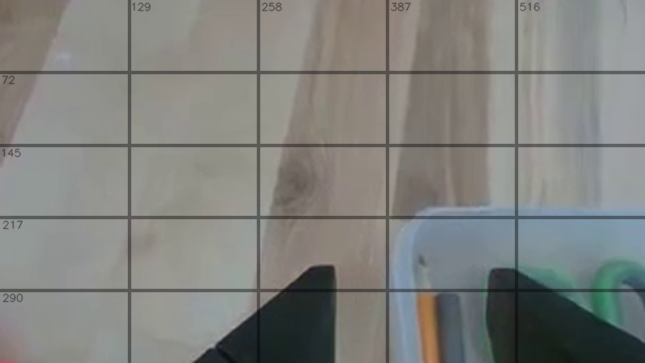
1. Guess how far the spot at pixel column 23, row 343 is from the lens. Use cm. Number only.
19.6
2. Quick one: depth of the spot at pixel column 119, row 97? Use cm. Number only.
23.1
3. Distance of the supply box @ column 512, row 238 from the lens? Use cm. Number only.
22.1
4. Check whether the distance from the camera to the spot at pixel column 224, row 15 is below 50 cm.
Yes
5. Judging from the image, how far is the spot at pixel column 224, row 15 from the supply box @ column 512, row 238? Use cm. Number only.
13.6
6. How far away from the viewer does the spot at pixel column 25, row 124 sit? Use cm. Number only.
22.0
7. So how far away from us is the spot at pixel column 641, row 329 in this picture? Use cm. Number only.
23.5
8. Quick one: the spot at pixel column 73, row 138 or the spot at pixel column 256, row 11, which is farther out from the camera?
spot at pixel column 256, row 11
